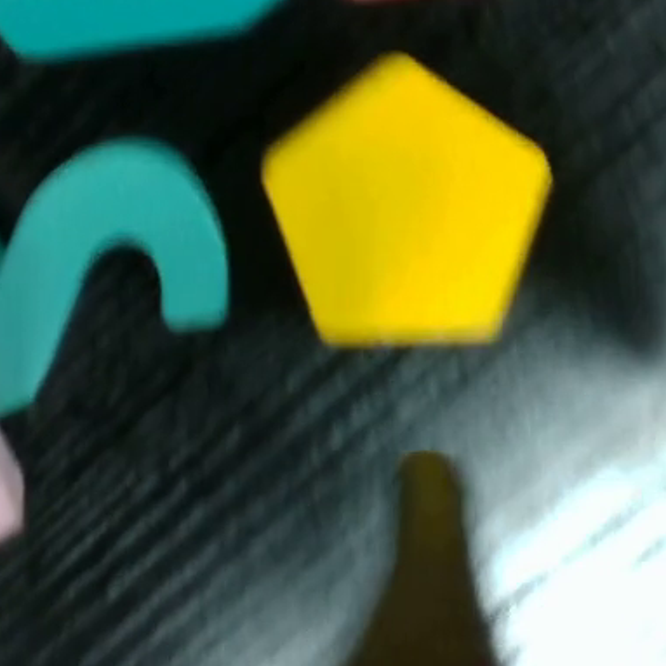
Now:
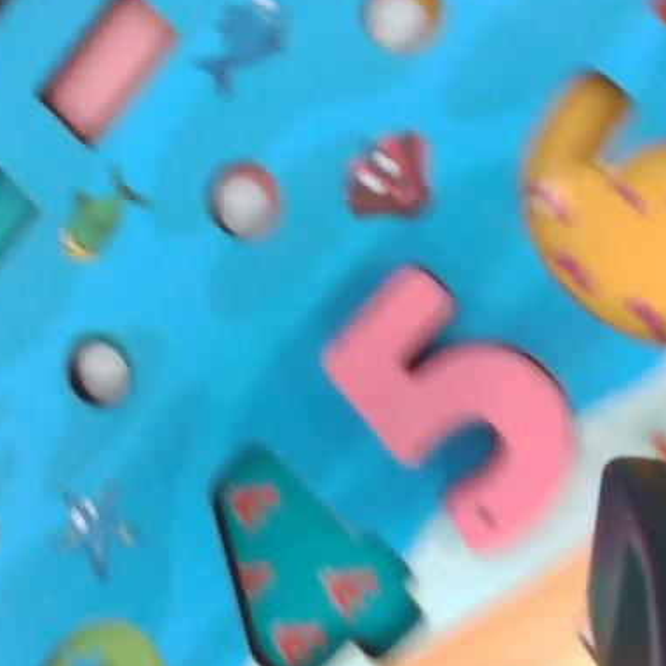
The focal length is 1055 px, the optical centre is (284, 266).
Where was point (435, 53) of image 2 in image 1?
out of view
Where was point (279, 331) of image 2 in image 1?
out of view
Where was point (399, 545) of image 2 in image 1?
out of view
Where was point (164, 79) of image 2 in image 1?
out of view
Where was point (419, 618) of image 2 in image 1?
out of view
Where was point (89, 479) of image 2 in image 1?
out of view
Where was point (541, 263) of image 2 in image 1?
out of view
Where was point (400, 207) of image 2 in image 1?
out of view
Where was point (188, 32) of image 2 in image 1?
out of view
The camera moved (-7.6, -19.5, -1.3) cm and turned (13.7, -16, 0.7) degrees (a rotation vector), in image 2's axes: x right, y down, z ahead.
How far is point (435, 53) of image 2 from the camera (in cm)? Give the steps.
Match in image 1: out of view, so can't triangulate
Depth ~ 16.5 cm
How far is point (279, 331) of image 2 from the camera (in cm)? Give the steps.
Match in image 1: out of view, so can't triangulate
Depth ~ 17.1 cm
